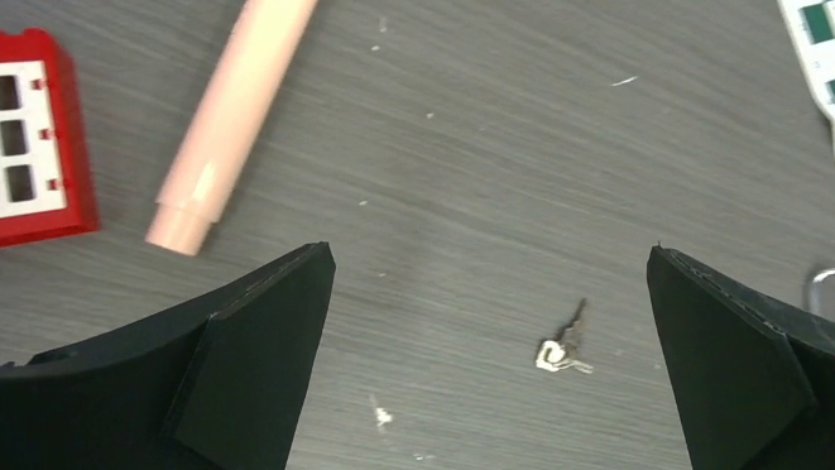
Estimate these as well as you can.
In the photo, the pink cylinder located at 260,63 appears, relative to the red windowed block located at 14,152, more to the right.
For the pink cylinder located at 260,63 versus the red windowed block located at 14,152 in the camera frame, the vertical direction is up.
